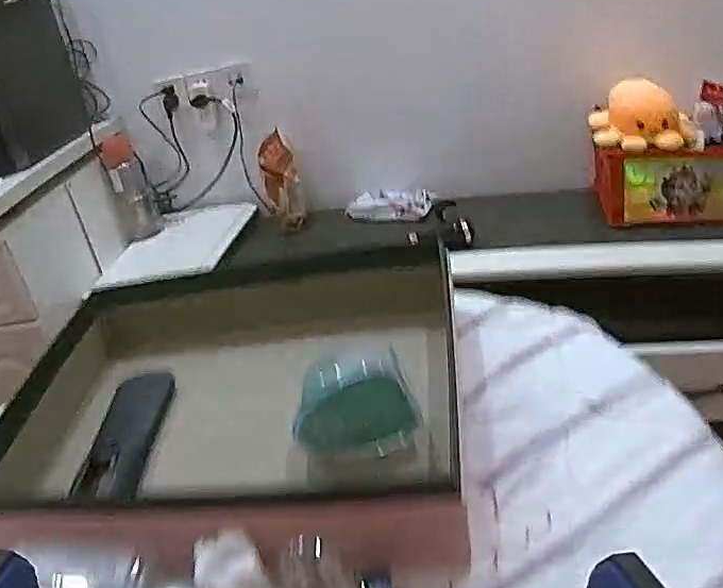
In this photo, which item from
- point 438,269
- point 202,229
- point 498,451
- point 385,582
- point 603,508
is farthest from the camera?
point 202,229

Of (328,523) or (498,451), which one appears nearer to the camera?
(328,523)

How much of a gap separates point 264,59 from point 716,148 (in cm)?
98.1

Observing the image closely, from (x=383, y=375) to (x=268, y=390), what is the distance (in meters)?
0.117

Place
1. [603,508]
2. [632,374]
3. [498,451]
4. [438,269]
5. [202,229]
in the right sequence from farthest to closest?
[202,229], [438,269], [632,374], [498,451], [603,508]

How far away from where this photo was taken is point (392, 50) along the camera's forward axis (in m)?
1.370

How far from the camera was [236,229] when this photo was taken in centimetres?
148.1

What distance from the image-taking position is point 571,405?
36.6 centimetres

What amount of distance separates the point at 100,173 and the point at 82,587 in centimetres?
134.3

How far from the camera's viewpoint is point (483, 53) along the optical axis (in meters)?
1.343

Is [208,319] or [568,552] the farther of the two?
[208,319]

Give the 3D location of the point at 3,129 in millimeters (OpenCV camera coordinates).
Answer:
(-744, -371, 1215)

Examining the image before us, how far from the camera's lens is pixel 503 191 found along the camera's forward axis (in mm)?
1488

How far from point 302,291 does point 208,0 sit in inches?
44.89

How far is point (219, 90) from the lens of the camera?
146.6cm

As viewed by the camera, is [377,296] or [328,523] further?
[377,296]

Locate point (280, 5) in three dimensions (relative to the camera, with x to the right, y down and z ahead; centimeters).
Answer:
(-16.8, -64.4, 135.2)

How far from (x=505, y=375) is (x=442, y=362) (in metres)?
0.045

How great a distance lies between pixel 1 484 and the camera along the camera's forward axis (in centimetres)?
34.9

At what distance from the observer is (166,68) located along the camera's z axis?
1.457 m

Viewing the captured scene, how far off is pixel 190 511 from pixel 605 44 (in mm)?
1337

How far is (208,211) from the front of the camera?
160.3 cm

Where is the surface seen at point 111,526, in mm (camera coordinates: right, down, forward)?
(-123, 113, 291)
